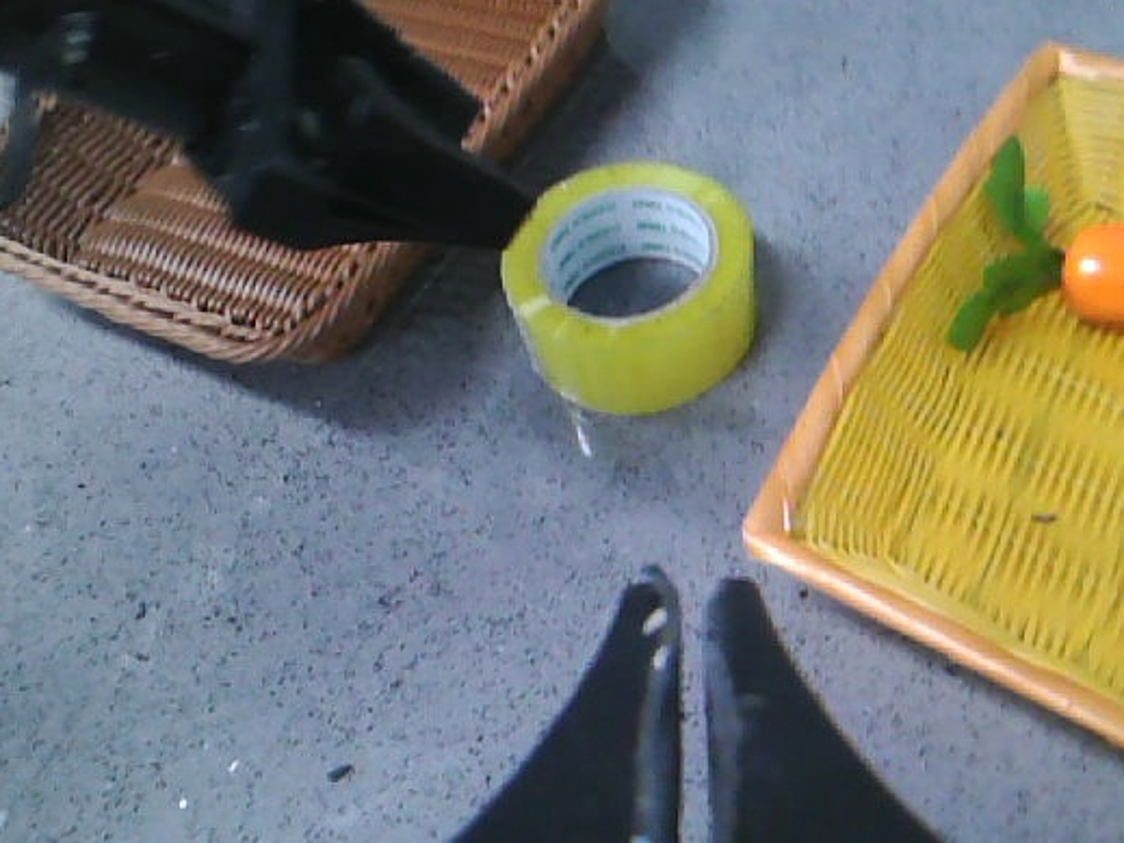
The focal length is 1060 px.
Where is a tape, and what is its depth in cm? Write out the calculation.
Position in the image: (616, 213)
Edge pixels: (624, 166), (633, 412)
Size in pixels = √((633 − 624)² + (412 − 166)²) = 246 px
Real size ≈ 11.7 cm
Distance = focal length × real size ÷ size in pixels = 1060 × 11.7 ÷ 246 = 50.4 cm
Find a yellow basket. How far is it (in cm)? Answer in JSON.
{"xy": [1073, 506], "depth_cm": 41.0}
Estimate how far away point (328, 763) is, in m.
0.395
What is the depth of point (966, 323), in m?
0.425
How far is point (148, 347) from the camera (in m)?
0.524
